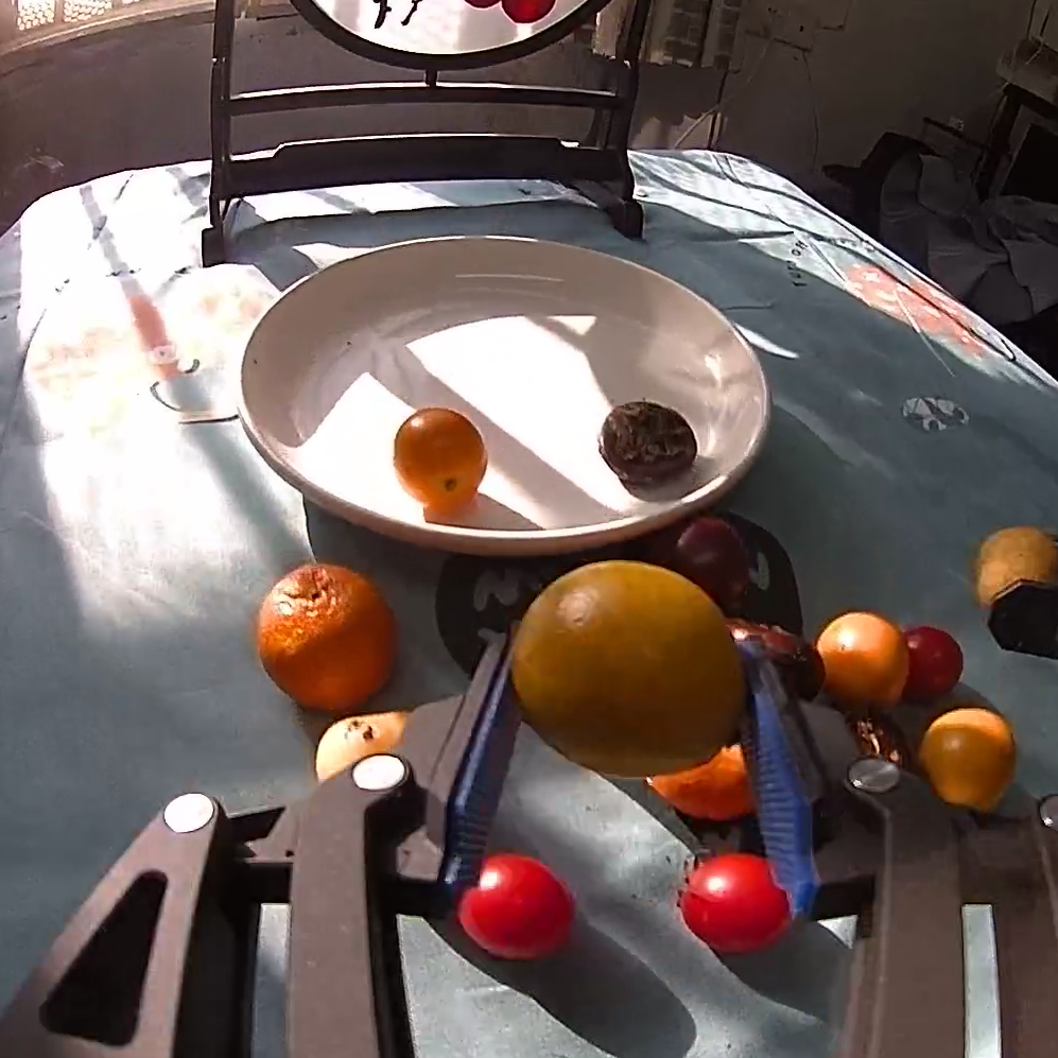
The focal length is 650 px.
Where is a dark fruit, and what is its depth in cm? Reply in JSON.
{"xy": [651, 446], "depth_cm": 27.0}
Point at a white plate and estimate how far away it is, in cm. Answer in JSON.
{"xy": [526, 335], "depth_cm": 35.9}
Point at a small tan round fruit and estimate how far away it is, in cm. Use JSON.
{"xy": [1016, 555], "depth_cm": 14.3}
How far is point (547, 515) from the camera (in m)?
0.26
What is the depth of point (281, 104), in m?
0.39
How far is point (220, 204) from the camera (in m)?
0.38
